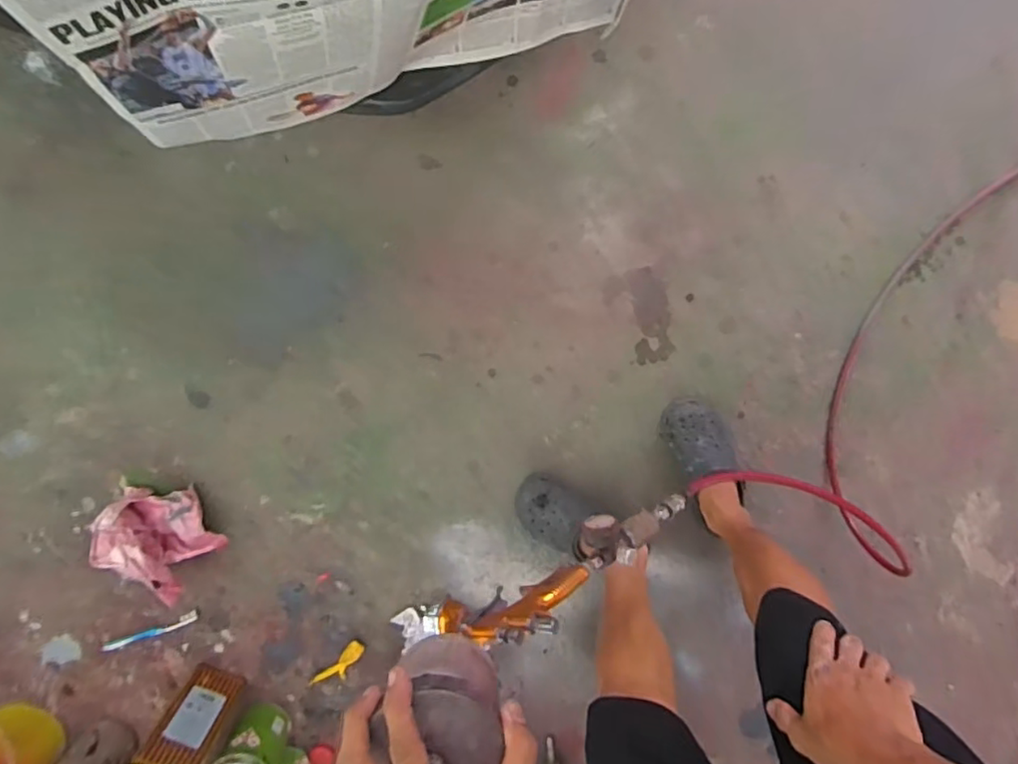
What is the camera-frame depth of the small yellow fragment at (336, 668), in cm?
124.1
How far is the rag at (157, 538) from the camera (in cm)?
113.8
